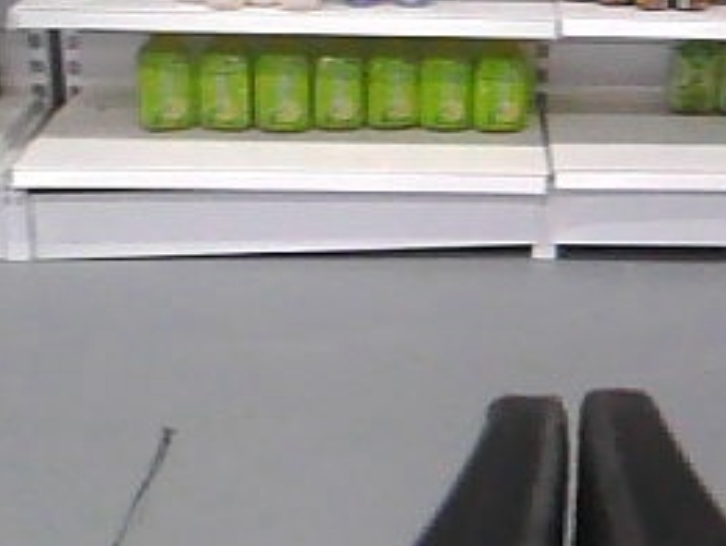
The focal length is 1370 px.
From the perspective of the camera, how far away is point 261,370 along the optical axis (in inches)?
81.44

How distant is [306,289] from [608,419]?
7.158 feet

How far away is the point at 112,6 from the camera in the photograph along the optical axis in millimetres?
2357

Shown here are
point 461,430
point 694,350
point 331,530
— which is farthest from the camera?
point 694,350

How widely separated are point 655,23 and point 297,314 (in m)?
0.770

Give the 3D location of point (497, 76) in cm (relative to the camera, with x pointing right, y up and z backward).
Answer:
(23.6, 35.2, -243.7)

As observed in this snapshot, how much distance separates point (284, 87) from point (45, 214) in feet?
1.471

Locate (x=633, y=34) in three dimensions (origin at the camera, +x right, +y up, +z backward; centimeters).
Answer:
(45.3, 40.3, -226.9)

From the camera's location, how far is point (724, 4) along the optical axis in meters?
2.340

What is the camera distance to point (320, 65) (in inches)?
96.56

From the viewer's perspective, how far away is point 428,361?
6.789ft

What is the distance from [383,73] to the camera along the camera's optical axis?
2.452 metres

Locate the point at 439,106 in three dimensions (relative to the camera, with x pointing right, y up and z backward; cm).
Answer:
(13.4, 30.0, -247.5)

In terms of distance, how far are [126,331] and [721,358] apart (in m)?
0.908

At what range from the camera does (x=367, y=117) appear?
8.239ft

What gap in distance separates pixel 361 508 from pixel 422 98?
3.121 ft

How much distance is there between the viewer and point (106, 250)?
2.412 m

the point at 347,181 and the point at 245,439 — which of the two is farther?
the point at 347,181

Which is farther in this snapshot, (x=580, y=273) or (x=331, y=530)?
(x=580, y=273)

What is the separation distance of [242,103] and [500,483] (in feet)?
7.943

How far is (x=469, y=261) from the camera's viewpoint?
236.7 cm

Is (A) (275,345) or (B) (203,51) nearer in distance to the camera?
(A) (275,345)

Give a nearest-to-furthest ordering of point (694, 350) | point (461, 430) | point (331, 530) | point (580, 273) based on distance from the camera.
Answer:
point (331, 530), point (461, 430), point (694, 350), point (580, 273)
